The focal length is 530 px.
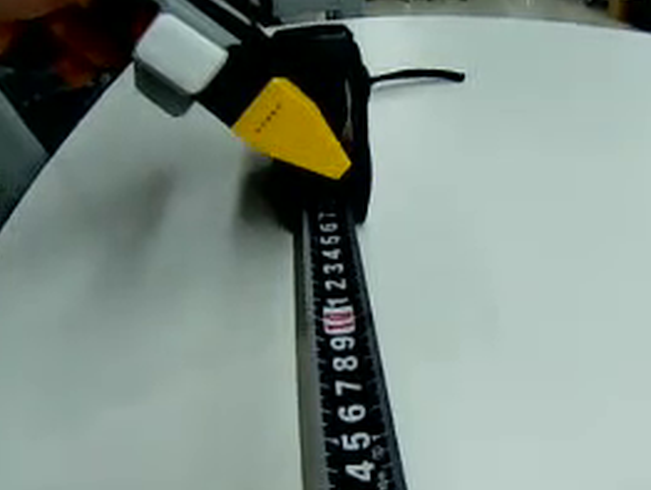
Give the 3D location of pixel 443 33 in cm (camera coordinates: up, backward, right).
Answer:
(23.6, -53.6, 12.1)

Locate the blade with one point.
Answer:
(344, 399)

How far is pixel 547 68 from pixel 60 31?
1.338 feet

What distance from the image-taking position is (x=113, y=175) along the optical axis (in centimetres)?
33.1

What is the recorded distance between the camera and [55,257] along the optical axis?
26.4 cm

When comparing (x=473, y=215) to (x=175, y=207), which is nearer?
(x=473, y=215)

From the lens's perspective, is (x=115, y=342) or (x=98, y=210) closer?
(x=115, y=342)

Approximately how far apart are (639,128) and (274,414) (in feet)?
1.121

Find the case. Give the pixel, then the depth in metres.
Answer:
[329, 98], 0.228 metres

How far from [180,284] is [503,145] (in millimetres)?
212

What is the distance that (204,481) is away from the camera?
15.4 cm

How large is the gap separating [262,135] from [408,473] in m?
0.139

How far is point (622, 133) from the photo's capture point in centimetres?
33.4

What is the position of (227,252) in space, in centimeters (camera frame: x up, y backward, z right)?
(-0.3, -24.9, -4.7)

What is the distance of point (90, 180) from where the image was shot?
33.1 cm

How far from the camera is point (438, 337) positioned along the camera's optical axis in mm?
194

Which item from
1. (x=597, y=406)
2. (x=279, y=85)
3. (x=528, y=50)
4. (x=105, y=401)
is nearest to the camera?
(x=597, y=406)

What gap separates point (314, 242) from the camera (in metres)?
0.216

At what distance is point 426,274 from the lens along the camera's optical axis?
22.3 cm
